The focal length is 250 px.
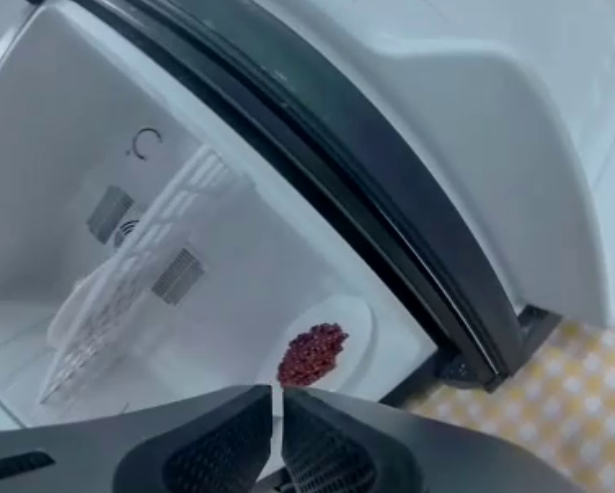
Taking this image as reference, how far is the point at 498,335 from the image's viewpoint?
115 millimetres

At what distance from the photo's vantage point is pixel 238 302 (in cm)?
35.7

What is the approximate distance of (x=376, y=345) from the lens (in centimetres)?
20.8

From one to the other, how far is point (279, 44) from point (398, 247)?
0.094 meters

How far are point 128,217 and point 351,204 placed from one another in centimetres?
35.4

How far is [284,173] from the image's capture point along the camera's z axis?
0.135 m

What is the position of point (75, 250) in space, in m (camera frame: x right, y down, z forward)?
(-0.379, -0.001, 0.305)

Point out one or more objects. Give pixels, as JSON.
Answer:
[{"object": "bean plate", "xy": [312, 351]}]

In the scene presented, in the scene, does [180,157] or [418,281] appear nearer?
[418,281]

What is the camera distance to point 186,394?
1.188ft

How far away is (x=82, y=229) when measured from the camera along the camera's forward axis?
302 millimetres

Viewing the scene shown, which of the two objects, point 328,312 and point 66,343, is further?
point 328,312

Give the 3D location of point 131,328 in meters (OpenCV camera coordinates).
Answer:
(-0.294, 0.136, 0.337)

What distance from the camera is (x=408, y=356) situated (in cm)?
17.7

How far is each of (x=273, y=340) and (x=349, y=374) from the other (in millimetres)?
188

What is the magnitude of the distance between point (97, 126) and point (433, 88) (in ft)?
1.206

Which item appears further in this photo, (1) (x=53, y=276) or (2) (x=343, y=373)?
(1) (x=53, y=276)

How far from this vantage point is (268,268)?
0.355 m
